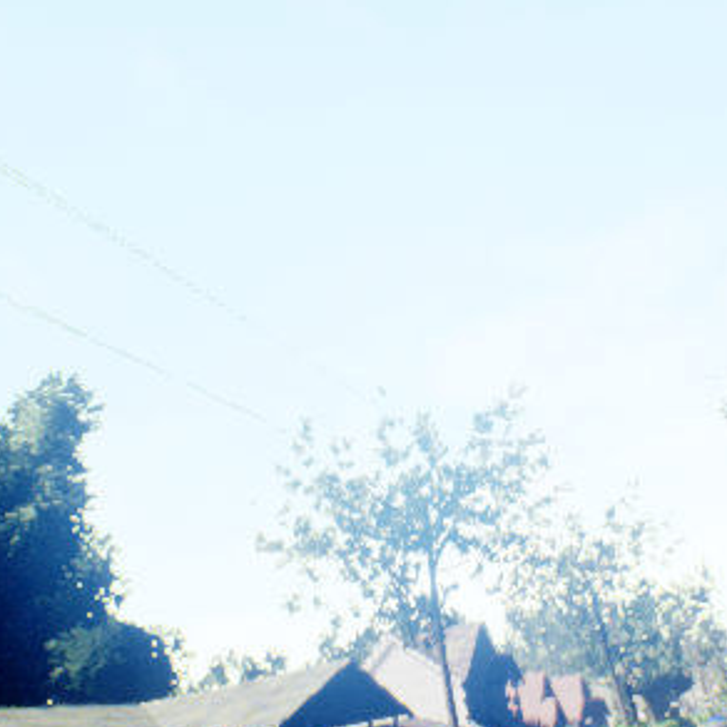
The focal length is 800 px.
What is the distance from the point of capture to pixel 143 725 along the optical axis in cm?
3253

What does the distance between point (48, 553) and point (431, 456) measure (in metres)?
23.5

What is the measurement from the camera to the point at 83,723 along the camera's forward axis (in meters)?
31.2

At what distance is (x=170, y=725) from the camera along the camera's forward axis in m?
32.6

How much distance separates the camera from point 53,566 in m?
48.2

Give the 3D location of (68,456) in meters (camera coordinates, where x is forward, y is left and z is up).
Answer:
(51.56, 17.71, -5.67)

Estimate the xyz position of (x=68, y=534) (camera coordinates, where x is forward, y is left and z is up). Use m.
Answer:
(46.92, 16.04, -9.44)

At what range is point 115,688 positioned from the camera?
69.5 m

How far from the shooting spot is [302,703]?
29797mm

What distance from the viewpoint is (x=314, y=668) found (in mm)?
34054

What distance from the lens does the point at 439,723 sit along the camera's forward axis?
56.1 metres

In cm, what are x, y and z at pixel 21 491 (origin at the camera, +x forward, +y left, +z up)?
(4859, 1926, -730)

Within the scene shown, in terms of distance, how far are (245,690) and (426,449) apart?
13711 mm

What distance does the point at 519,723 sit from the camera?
2476 inches
